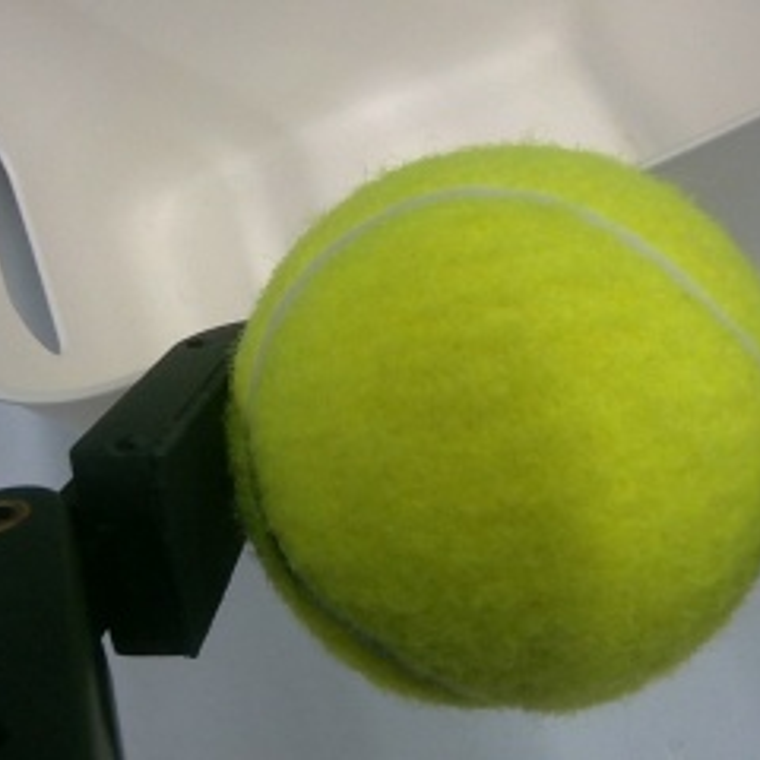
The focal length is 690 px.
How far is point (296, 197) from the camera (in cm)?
30.7
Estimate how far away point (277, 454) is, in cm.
7.6
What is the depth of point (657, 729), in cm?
22.8
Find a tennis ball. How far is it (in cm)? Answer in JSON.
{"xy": [514, 419], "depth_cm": 6.8}
